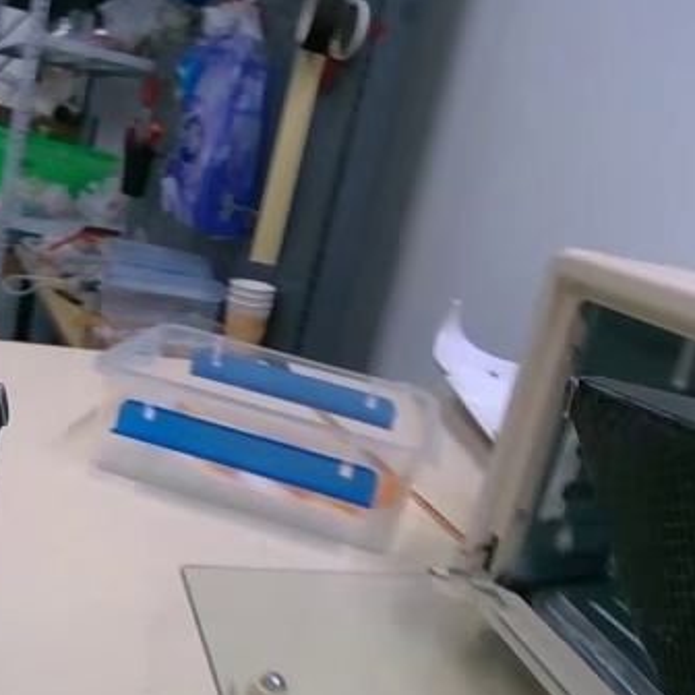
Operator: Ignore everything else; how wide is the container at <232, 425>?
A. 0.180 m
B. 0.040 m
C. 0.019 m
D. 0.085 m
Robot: A
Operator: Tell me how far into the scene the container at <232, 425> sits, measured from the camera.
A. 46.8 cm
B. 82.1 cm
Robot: A
